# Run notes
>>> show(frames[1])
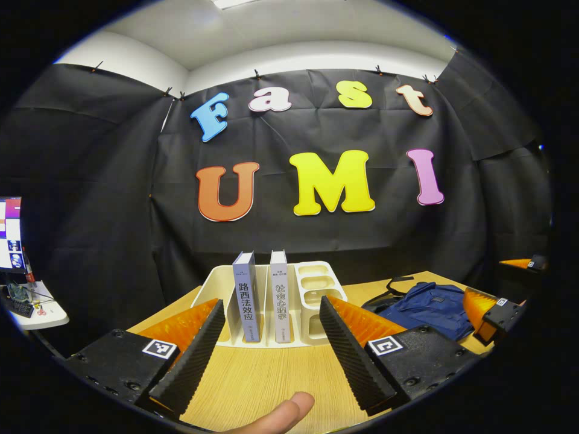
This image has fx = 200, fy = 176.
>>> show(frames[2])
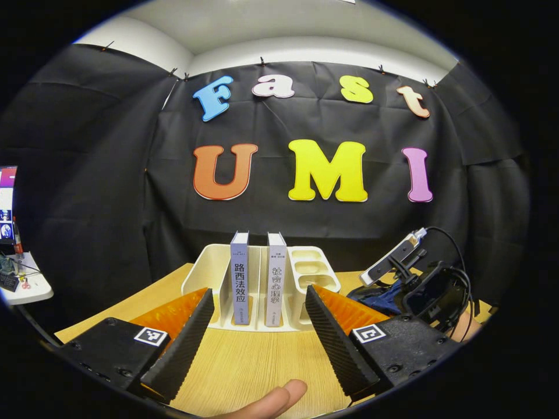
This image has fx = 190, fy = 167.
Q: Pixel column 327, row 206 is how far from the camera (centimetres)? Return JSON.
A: {"answer_cm": 73.7}
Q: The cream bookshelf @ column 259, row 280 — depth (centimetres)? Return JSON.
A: {"answer_cm": 52.7}
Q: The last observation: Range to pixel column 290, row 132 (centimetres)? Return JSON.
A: {"answer_cm": 75.7}
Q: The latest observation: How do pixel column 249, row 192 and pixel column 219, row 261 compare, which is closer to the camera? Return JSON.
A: {"answer": "pixel column 219, row 261"}
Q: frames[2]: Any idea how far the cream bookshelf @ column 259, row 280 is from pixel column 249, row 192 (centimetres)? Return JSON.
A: {"answer_cm": 40.5}
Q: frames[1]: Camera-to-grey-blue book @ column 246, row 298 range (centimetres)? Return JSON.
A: {"answer_cm": 34.7}
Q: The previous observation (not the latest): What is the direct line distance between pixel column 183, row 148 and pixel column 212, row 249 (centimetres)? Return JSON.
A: {"answer_cm": 60.0}
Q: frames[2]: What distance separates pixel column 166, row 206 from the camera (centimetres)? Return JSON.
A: {"answer_cm": 73.7}
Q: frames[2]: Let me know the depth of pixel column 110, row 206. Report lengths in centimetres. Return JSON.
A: {"answer_cm": 53.6}
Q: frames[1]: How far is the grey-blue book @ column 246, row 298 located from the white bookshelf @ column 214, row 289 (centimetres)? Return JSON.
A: {"answer_cm": 17.8}
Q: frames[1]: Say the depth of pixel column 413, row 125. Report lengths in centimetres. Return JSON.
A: {"answer_cm": 70.1}
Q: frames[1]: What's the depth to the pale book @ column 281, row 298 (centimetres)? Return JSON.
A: {"answer_cm": 35.1}
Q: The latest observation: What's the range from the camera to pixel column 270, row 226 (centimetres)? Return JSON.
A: {"answer_cm": 74.0}
